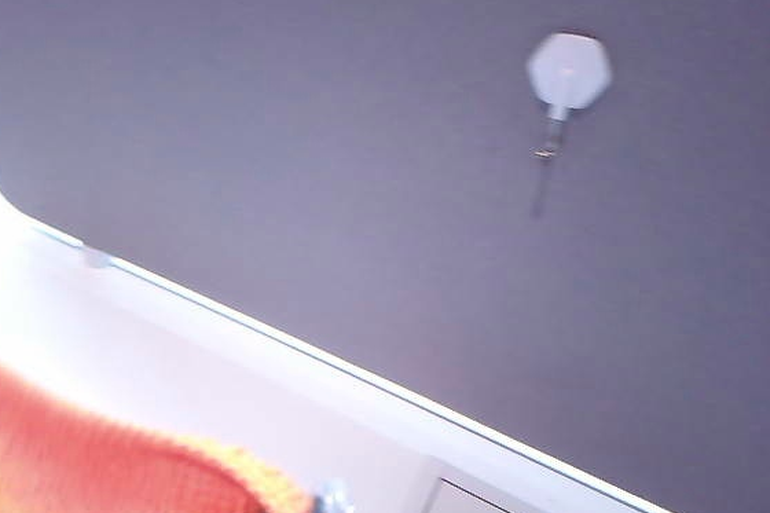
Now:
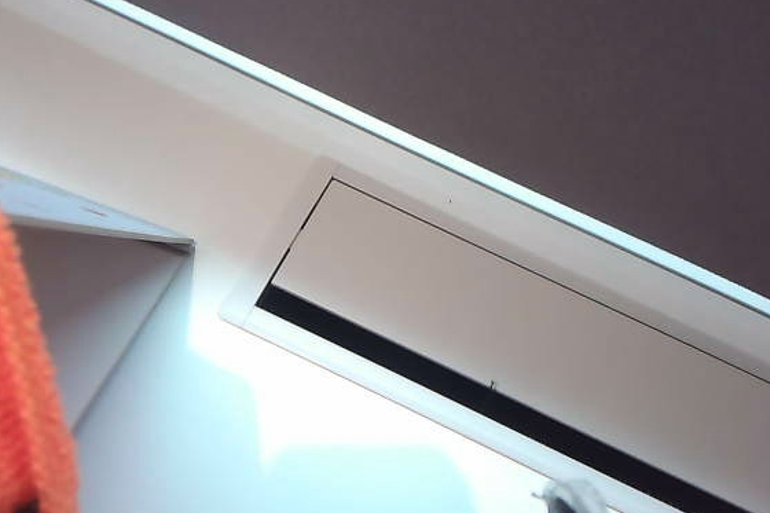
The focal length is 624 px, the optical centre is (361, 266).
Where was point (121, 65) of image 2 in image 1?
[262, 377]
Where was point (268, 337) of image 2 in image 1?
out of view
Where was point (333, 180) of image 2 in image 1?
[441, 481]
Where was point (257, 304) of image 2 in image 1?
out of view
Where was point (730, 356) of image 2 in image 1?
out of view
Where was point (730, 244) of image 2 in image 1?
out of view
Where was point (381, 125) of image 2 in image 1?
[482, 427]
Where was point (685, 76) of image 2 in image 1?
[756, 407]
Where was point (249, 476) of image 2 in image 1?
out of view
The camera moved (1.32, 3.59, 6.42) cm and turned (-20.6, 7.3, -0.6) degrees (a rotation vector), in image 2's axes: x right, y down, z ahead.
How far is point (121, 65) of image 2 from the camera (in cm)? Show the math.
Match in image 1: (262, 377)
Lens distortion: small
Corrected for the turn = (262, 377) rotated by (20.6, -7.3, 0.6) degrees = (177, 148)
Disparity in y = 148 - 65 = 83 px
Pixels from centre = 148 - 266 = -118 px
Depth = (focal length · move down - pixels from centre · move ahead) / disparity = (624 · 3.59 - (-118) · 6.42) / 83 = (2240.16 - (-757.56)) / 83 = 2997.72 / 83 = 36.1 cm
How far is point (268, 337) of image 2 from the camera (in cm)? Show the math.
Match in image 1: out of view, so can't triangulate
Estimated depth ≈ 29.5 cm
